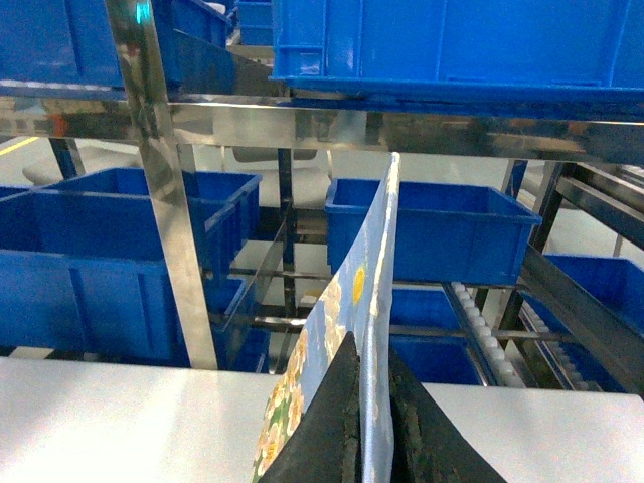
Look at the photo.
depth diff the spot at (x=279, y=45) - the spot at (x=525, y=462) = -112 mm
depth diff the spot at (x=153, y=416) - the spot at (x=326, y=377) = 401 mm
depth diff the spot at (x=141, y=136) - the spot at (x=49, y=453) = -81 mm
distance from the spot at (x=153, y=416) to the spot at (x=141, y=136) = 325 mm
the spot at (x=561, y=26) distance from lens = 313 mm
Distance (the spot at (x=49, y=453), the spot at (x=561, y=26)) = 646 mm
